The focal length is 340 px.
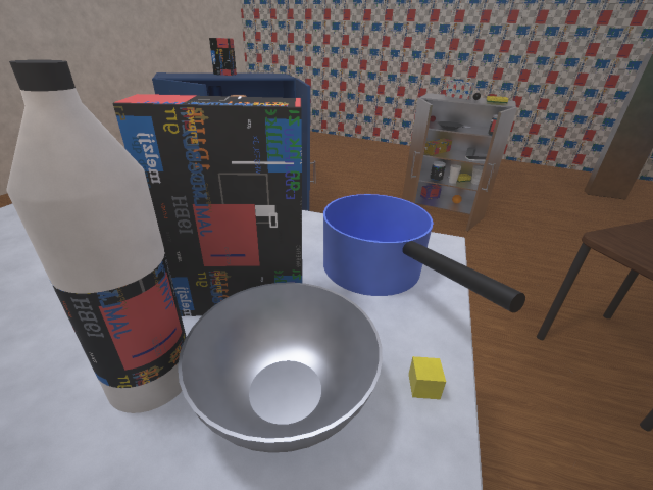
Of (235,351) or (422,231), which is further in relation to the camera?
(422,231)

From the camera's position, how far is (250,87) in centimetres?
192.0

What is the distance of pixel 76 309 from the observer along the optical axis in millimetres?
273

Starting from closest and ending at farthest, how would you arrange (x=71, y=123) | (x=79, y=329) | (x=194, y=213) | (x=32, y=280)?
(x=71, y=123), (x=79, y=329), (x=194, y=213), (x=32, y=280)

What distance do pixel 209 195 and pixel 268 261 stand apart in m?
0.107

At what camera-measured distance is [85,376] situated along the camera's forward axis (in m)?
0.379

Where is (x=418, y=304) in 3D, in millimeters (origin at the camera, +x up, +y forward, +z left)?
(-88, 500, -136)

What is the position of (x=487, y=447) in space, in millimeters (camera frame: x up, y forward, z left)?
(-576, 967, -457)

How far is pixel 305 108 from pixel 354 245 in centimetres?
126.1

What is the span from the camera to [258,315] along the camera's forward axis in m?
0.409

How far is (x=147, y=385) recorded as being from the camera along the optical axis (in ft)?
1.081

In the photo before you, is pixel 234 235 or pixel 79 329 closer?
pixel 79 329

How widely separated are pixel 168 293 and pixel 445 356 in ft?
1.063

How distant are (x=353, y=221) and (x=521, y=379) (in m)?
0.969

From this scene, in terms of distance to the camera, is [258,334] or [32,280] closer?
[258,334]

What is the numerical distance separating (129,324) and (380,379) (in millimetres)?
264

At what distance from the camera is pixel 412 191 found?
215.5 centimetres

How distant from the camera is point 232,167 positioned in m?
0.361

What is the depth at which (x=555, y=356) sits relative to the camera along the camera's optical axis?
1259 mm

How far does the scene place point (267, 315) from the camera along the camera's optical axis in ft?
1.357

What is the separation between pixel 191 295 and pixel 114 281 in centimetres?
18.2

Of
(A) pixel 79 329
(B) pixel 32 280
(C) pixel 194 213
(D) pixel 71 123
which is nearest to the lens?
(D) pixel 71 123

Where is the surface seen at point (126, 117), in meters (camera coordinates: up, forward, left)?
(0.123, 0.328, 0.193)
